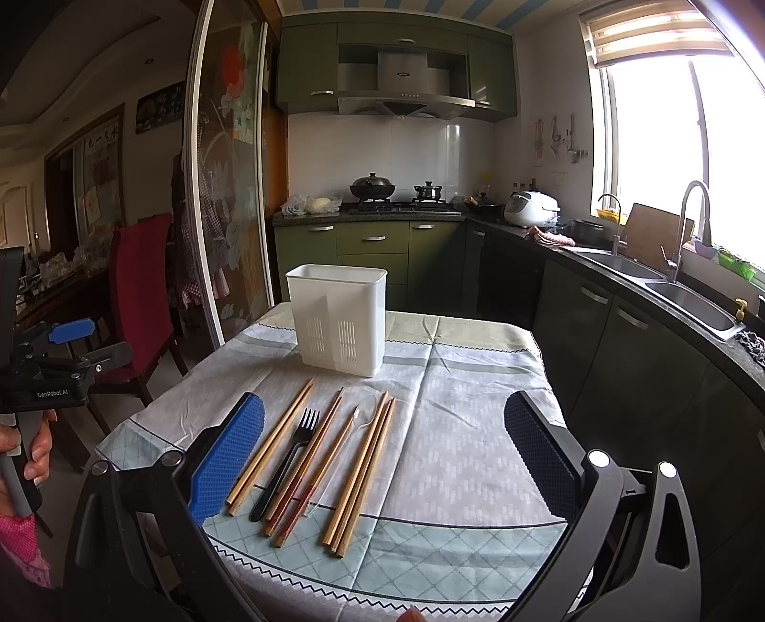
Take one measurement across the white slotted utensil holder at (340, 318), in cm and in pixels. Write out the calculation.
Physical size ≈ 16.6 cm
Edge pixels: (333, 370), (337, 265)
Apparent size = sqrt((337 - 333)^2 + (370 - 265)^2) = 105 px
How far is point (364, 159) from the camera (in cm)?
208.2
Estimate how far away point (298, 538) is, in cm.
21.4
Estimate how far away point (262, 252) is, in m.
1.624
